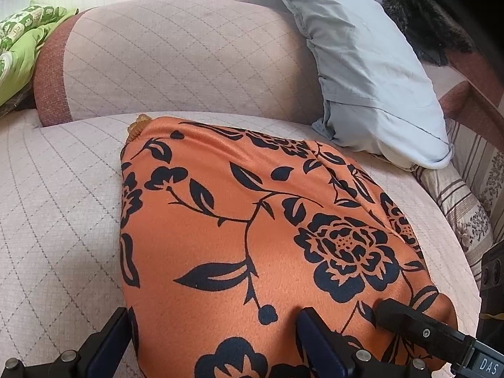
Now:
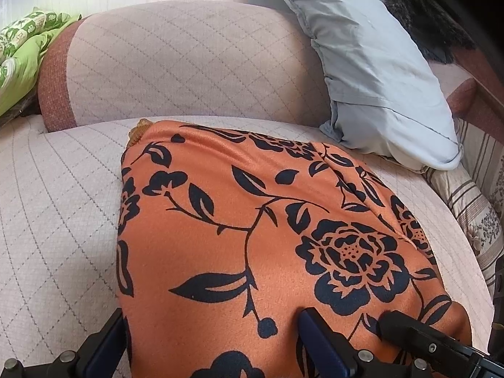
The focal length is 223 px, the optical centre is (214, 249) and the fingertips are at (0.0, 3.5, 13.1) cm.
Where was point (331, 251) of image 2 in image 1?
[327, 242]
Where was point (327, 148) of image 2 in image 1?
[320, 147]
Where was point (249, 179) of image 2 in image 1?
[246, 175]
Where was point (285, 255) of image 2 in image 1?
[284, 243]
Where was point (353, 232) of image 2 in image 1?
[346, 225]
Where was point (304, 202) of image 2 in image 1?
[299, 197]
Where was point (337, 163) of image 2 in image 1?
[330, 161]
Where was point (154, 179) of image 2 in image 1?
[155, 174]
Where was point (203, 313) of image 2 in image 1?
[206, 301]
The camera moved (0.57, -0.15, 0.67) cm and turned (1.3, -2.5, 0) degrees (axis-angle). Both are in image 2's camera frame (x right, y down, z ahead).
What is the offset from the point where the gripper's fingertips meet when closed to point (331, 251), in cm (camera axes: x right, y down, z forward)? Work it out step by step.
In image 1: (327, 242)
Lens distortion: too large to triangulate
Depth ≈ 12.0 cm
Right of the camera ≈ 7.0 cm
Down from the camera ≈ 0.1 cm
Offset = (right, down, depth) - fingertips = (7.0, 0.1, 12.0) - (0.0, 3.5, 13.1) = (7.0, -3.4, -1.1) cm
If I closed now, would that point be between the fingertips? no
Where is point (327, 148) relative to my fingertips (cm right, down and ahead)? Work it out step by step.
In image 1: (320, 147)
Lens distortion: too large to triangulate
Depth ≈ 16.8 cm
Right of the camera ≈ 10.3 cm
Down from the camera ≈ -9.1 cm
Offset = (right, down, depth) - fingertips = (10.3, -9.1, 16.8) - (0.0, 3.5, 13.1) = (10.3, -12.6, 3.7) cm
If I closed now, would that point be between the fingertips? no
